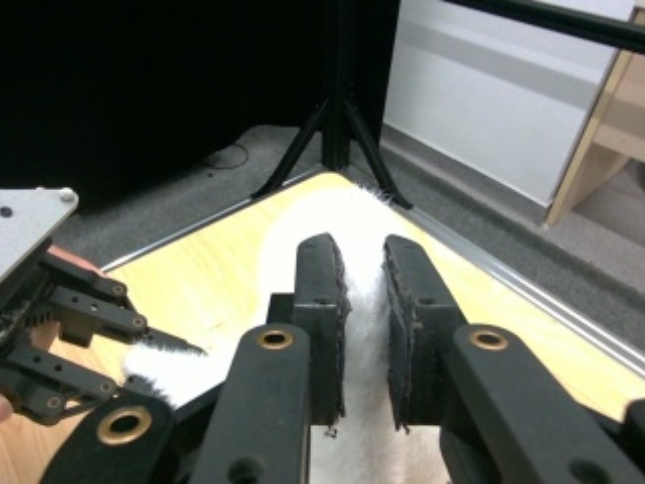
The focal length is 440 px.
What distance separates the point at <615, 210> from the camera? 1.50 m
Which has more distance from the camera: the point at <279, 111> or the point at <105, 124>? the point at <279, 111>
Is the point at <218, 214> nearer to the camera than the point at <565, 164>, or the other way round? the point at <565, 164>
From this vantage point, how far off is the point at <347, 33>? 1.35 m
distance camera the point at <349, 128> 1.58 m
